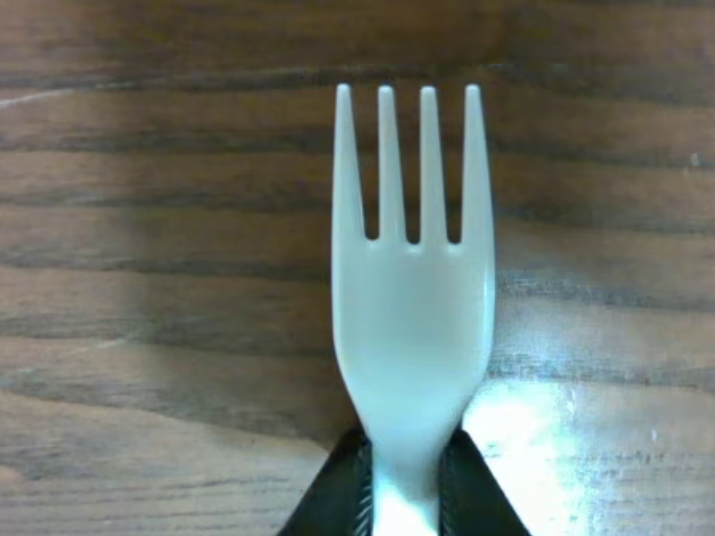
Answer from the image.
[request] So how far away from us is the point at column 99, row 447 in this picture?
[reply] approximately 10.0 centimetres
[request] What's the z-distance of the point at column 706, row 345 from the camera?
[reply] approximately 8.5 centimetres
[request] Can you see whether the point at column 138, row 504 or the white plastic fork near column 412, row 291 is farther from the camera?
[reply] the point at column 138, row 504
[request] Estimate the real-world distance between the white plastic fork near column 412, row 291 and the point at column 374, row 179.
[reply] approximately 1.8 centimetres
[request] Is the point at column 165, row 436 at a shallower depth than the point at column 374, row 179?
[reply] no
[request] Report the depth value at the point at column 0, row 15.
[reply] approximately 7.4 centimetres
